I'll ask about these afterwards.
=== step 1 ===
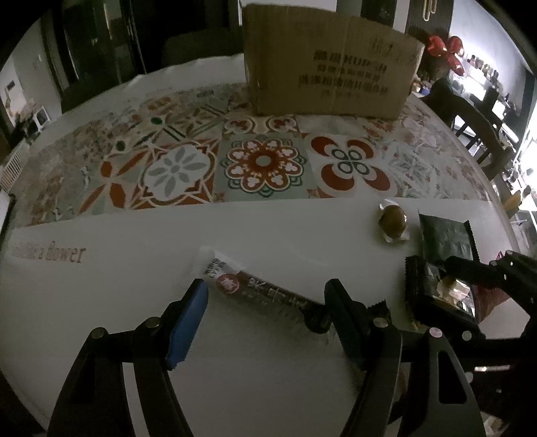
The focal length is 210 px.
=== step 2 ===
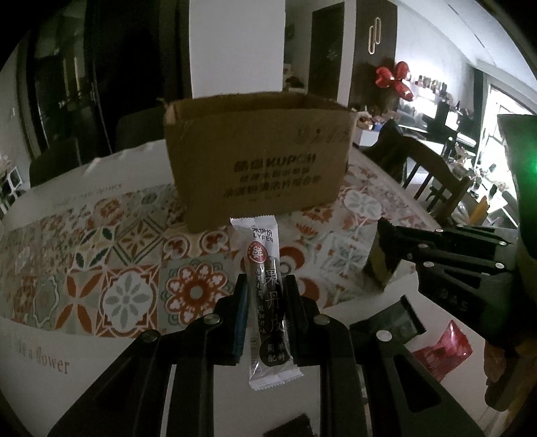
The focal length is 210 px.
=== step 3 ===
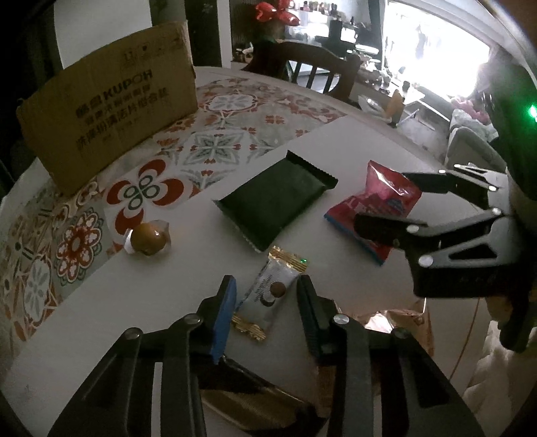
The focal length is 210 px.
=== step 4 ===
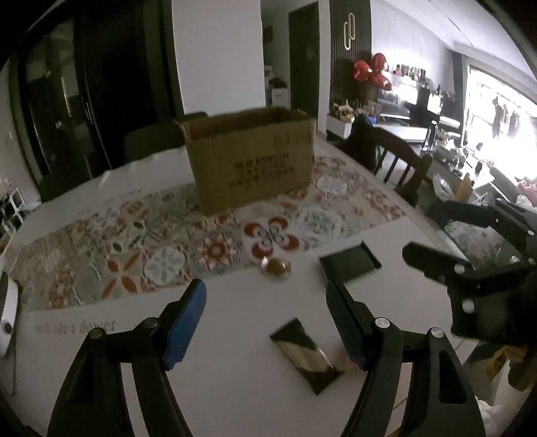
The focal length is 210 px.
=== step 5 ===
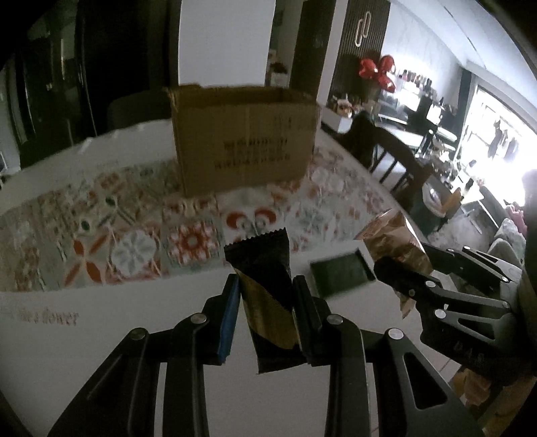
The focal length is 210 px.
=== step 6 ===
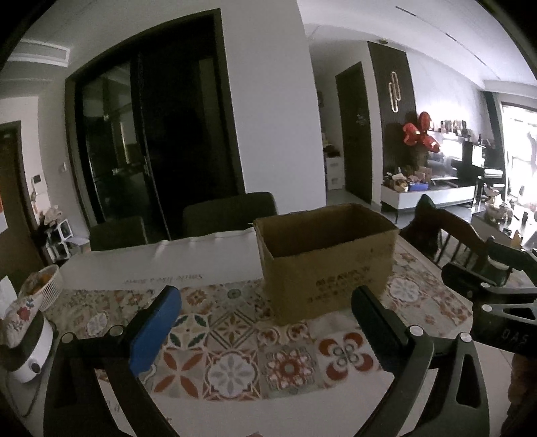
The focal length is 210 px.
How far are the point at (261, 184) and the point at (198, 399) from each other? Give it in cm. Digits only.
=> 135.1
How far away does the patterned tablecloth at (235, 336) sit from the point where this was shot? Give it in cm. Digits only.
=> 32.9
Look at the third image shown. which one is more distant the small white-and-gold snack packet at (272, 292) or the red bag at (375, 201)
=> red bag
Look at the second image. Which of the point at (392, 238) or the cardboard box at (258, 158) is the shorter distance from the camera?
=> point at (392, 238)
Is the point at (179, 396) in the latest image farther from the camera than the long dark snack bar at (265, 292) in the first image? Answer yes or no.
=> yes
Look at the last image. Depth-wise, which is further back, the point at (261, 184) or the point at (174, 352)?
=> point at (261, 184)
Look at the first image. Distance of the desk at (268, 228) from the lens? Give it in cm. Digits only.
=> 15.4
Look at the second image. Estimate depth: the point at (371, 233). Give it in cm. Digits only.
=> 27.2
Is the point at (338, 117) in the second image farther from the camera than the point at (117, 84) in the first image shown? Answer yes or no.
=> no
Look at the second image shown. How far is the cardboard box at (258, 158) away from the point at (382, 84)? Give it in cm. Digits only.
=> 262.7
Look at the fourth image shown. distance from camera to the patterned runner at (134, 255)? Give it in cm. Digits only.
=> 31.3
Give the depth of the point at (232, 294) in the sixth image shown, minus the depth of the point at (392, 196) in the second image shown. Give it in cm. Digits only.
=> 9.0
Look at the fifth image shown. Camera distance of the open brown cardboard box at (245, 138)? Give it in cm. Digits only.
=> 27.5
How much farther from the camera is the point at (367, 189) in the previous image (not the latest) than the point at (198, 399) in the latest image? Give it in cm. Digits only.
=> 19.0
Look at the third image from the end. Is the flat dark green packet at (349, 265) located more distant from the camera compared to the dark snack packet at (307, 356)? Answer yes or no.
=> yes
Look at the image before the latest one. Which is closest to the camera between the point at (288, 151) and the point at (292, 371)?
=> point at (292, 371)
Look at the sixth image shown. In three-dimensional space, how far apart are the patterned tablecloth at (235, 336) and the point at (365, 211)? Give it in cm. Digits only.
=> 35.2
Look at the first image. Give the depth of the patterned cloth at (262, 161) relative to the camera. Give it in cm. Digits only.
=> 19.2
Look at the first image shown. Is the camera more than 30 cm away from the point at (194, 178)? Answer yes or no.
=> no
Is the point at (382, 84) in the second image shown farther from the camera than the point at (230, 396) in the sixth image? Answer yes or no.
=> yes
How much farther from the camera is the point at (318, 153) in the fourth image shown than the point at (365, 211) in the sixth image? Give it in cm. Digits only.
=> 16.3
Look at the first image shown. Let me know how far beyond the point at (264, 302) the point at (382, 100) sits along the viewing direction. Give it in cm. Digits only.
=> 10.2
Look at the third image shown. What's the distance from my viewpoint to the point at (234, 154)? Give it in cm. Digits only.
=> 19.7
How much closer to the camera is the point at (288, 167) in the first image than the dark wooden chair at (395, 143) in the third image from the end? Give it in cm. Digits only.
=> 35.1
